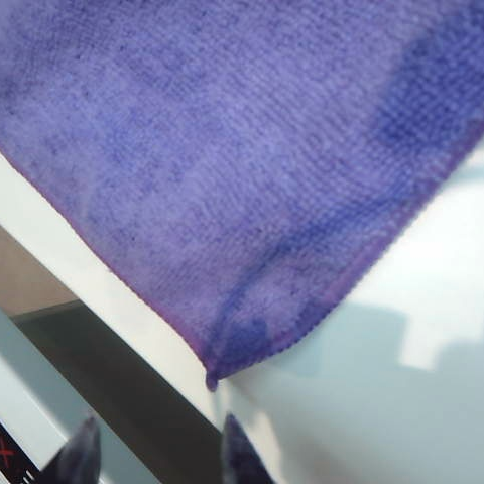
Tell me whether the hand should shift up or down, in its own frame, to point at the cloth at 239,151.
up

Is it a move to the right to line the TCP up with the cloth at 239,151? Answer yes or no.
yes

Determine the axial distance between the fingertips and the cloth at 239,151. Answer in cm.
5.6 cm

